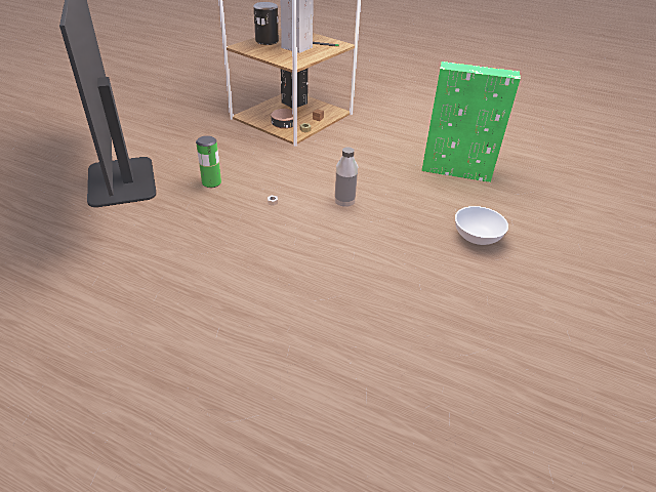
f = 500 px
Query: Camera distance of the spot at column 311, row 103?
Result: 1.80 metres
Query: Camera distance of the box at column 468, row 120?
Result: 1.35 metres
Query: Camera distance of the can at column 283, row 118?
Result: 1.62 metres
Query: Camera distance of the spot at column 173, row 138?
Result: 1.57 metres
